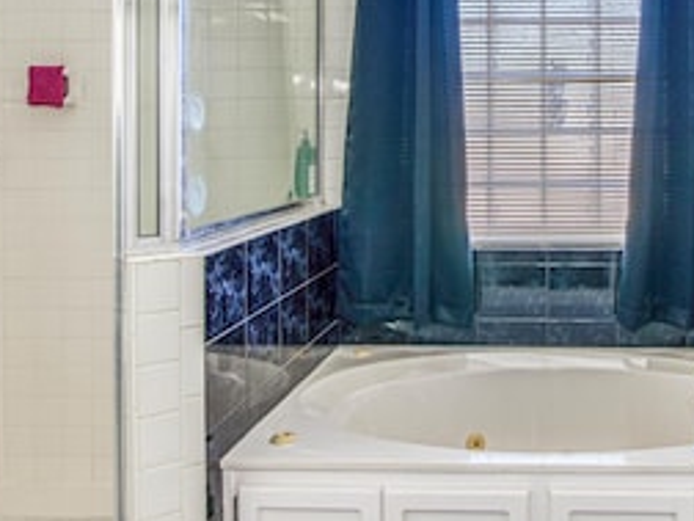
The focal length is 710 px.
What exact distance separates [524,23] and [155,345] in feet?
4.93

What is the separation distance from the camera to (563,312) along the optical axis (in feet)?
7.88

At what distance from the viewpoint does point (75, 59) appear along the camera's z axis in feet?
7.67

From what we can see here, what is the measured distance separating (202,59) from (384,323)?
1.08 meters

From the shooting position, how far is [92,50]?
2196 millimetres

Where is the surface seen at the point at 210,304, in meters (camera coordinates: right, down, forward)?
(-0.28, 0.08, 1.77)

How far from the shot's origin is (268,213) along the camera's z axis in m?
2.24

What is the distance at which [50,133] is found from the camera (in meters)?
2.48

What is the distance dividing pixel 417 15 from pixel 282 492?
1391 millimetres

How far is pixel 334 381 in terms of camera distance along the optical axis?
2264mm

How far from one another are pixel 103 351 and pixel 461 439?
1046 mm

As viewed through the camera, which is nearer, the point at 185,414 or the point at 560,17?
the point at 185,414

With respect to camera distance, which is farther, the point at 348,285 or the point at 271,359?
the point at 348,285

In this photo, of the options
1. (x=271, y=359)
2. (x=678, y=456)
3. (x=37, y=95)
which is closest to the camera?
(x=678, y=456)

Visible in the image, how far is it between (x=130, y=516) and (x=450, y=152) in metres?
1.25

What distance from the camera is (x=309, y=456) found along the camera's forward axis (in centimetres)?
181

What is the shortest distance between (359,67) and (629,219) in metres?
1.01

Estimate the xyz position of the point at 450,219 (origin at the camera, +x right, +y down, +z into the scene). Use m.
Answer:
(0.35, -0.14, 2.33)

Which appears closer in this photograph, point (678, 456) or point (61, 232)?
point (678, 456)

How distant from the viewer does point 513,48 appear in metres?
2.33

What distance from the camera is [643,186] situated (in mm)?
2128

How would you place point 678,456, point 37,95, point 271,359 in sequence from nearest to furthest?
point 678,456, point 271,359, point 37,95

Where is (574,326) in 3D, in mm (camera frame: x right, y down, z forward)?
(783, 228, 2396)
